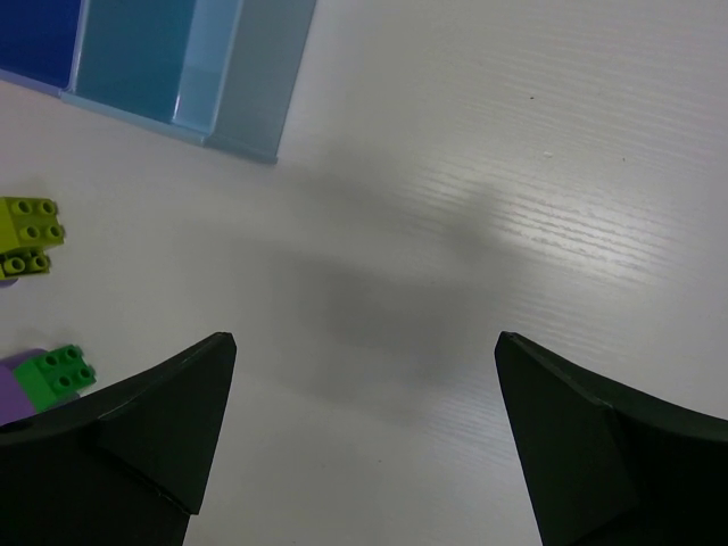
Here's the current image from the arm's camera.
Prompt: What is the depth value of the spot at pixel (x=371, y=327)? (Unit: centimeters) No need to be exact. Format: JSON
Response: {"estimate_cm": 26}

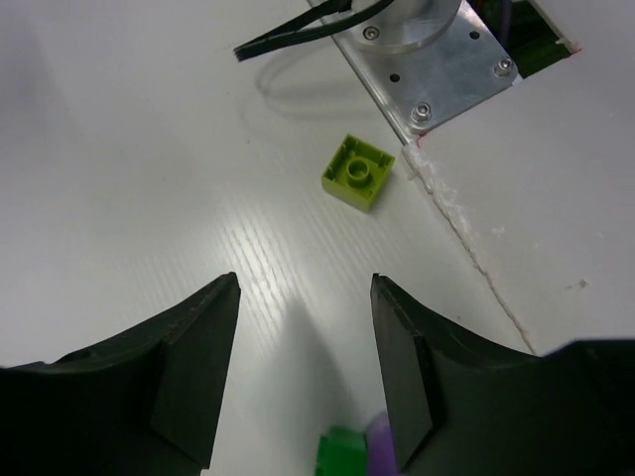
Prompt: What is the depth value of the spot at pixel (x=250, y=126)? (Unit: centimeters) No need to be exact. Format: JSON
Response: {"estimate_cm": 25}

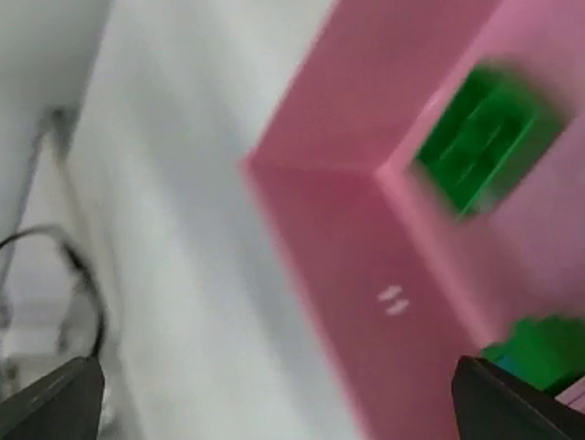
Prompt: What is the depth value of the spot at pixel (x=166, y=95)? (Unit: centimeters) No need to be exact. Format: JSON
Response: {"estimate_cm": 51}

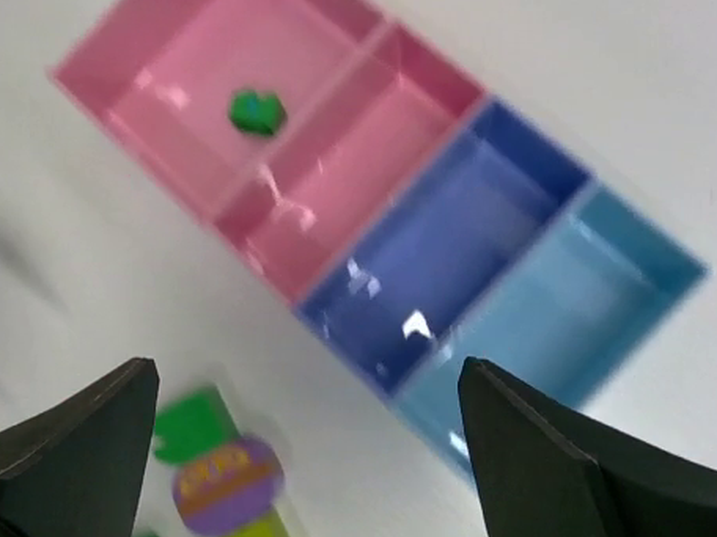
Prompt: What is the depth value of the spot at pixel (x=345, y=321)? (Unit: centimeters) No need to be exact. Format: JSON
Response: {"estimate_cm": 41}

